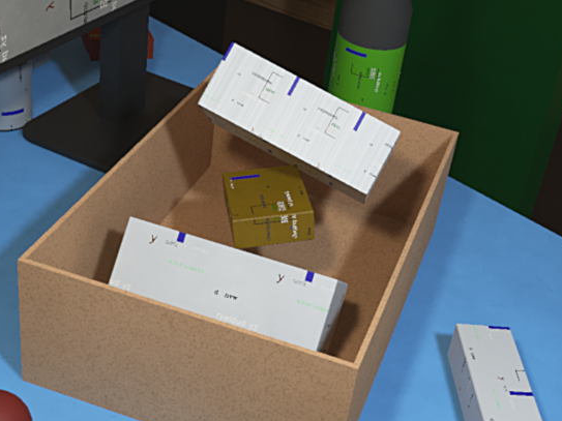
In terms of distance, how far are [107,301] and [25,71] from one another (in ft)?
1.47

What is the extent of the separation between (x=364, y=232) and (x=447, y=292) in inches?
4.51

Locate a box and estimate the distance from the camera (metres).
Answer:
(229, 284), 0.782 metres

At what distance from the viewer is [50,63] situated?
1244 millimetres

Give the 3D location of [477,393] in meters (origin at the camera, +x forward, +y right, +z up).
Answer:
(0.773, 0.158, -0.147)

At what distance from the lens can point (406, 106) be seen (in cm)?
233.2

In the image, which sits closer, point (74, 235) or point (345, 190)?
point (74, 235)

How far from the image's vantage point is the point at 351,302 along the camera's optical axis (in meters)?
0.91

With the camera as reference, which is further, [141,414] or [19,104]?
[19,104]

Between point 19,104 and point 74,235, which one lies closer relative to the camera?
point 74,235

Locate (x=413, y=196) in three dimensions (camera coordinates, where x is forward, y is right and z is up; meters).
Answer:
(1.014, 0.139, 0.015)

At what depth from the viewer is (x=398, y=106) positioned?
234.8cm

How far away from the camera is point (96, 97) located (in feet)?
3.82

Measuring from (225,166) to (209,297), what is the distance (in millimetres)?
314

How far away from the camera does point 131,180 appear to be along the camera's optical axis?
2.858 feet

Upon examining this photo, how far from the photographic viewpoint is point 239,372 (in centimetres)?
69.7

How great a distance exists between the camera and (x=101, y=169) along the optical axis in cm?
104.3

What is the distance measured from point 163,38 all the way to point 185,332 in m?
0.73
